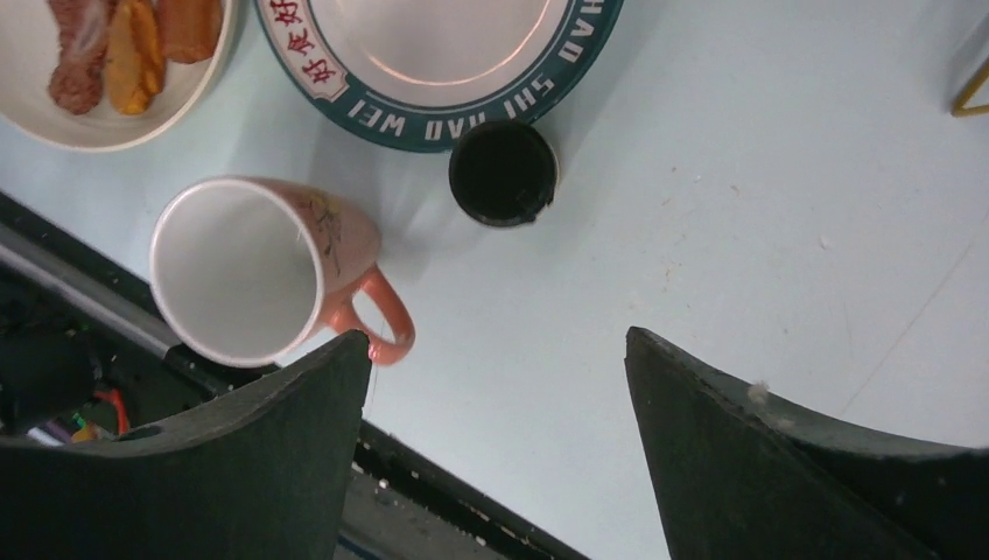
Operator: After spinning the image half a turn, is the cream plate at (100, 131) on the right-hand side?
Robot: yes
Operator: To look directly at the cream plate at (100, 131), should a person facing the camera head-on turn right or left?
Robot: right
